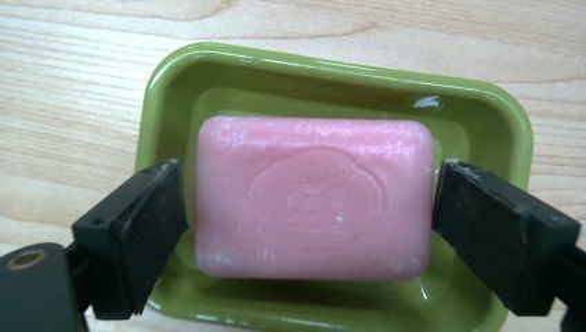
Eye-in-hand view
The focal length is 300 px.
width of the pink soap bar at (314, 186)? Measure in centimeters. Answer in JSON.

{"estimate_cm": 4.1}

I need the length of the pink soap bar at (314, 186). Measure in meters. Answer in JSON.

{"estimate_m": 0.061}

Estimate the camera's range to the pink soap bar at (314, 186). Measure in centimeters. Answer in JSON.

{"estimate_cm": 7.5}

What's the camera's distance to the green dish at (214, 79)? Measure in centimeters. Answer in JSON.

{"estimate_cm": 10.4}

